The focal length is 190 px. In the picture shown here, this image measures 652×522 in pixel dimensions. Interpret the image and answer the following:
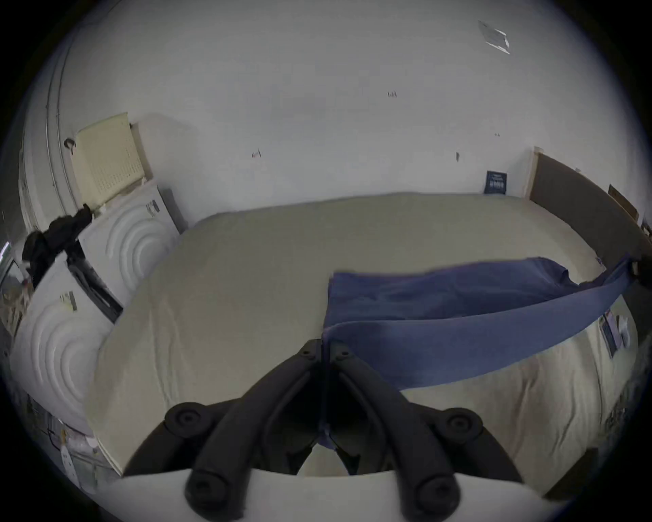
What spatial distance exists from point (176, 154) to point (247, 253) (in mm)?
815

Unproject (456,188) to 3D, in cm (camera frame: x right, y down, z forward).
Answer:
(68.5, -38.9, 81.9)

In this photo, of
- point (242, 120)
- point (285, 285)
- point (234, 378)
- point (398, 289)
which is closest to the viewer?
point (234, 378)

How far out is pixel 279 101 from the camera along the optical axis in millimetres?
620

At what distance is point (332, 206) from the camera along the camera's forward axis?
776mm

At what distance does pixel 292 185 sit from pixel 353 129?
383mm

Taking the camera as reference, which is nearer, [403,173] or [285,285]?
[285,285]

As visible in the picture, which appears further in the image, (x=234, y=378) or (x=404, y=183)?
(x=404, y=183)

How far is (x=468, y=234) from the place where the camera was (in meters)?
0.505

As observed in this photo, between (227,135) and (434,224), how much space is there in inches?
37.91

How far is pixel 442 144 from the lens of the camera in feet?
2.280

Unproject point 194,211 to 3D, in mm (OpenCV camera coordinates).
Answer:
(-801, -305, 963)

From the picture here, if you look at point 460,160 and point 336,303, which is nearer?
point 336,303

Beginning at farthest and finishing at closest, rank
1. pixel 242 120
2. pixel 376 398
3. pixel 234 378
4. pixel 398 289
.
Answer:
pixel 242 120
pixel 398 289
pixel 234 378
pixel 376 398

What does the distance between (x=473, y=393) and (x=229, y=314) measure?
49.7 cm

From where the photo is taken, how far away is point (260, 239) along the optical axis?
63.6 cm

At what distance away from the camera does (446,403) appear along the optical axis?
198 mm

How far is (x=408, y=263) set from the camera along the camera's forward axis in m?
0.445

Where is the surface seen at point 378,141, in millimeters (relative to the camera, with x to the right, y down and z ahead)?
(229, -529, 726)

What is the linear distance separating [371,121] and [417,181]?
362 mm

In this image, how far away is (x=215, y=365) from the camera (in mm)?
295

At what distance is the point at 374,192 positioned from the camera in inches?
34.41

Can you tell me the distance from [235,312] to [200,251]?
398mm
